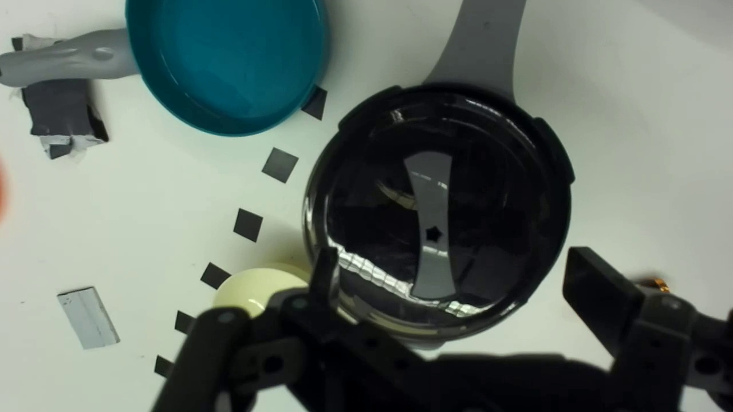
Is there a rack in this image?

Nope.

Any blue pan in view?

Yep.

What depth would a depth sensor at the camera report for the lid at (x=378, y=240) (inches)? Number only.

7.2

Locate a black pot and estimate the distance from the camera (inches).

(x=481, y=46), 6.6 inches

